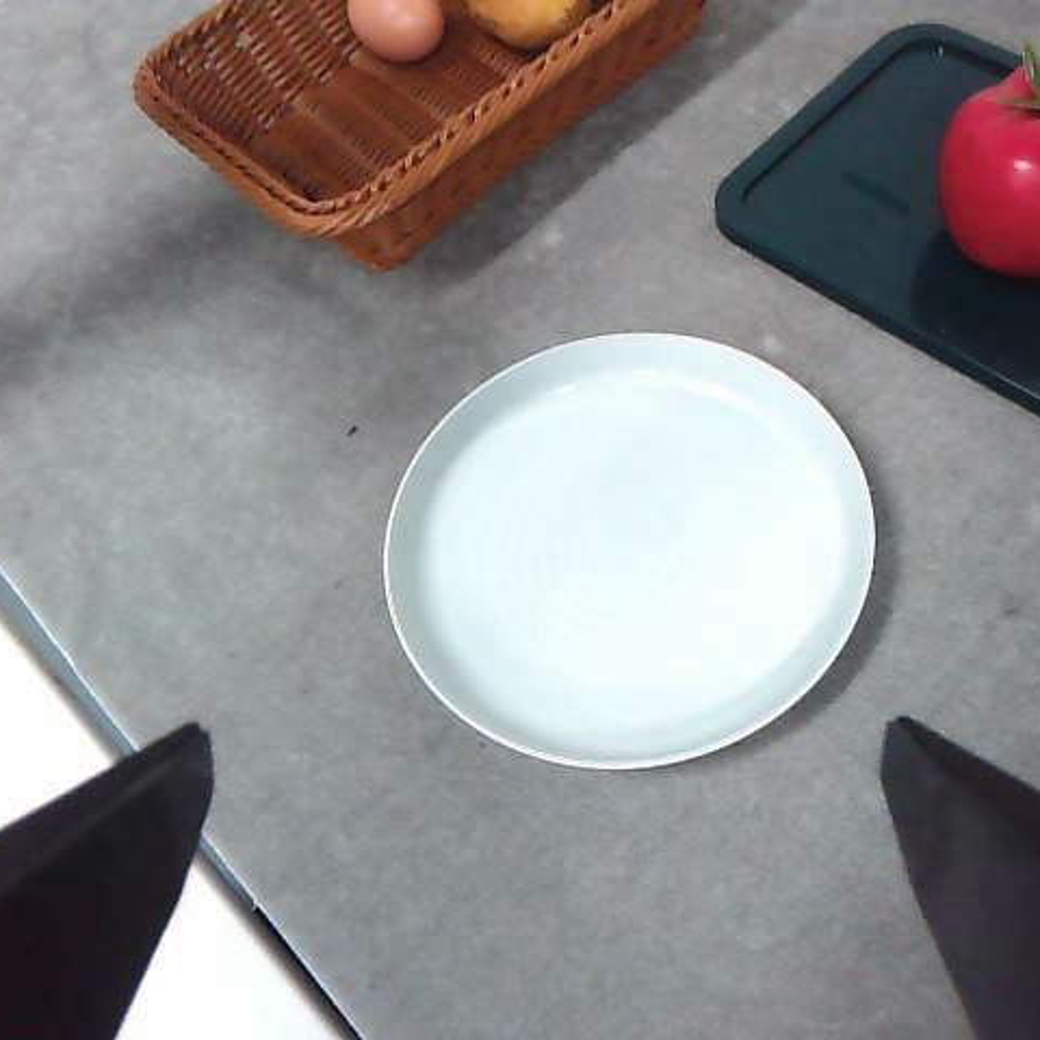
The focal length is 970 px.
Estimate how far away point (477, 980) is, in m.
0.32
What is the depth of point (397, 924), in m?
0.34
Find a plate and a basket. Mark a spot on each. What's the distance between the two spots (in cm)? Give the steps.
Plate: at (631, 531), depth ≈ 38.6 cm
Basket: at (358, 150), depth ≈ 52.6 cm
Offset across the image ≈ 24.3 cm
Depth offset = 52.6 − 38.6 = 14.0 cm
Distance = √(offset across the image² + depth offset²) = √(24.3² + 14.0²) = 28.0 cm
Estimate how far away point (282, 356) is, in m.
0.47
